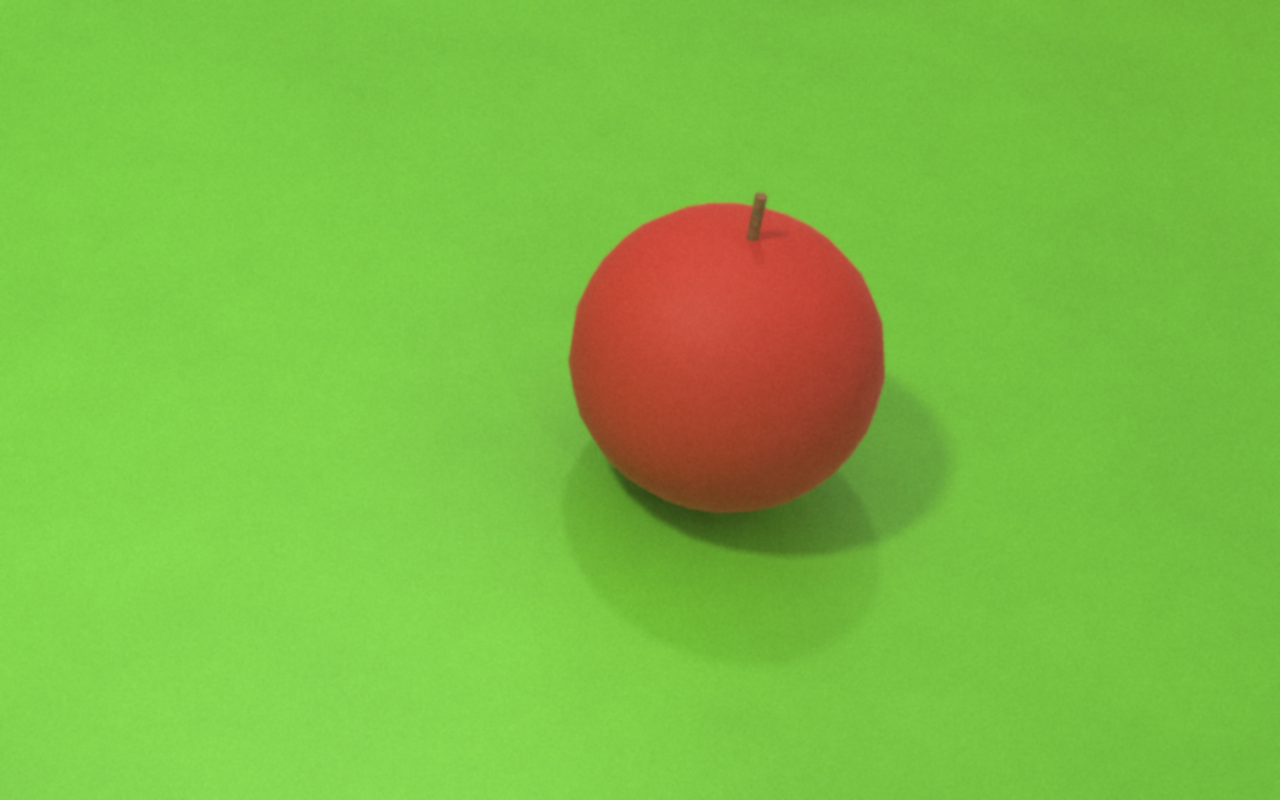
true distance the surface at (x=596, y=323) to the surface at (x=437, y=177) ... 12.6 centimeters
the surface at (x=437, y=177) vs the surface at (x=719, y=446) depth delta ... 12.0 centimeters
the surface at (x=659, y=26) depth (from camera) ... 59.4 centimeters
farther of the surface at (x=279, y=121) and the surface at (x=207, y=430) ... the surface at (x=279, y=121)
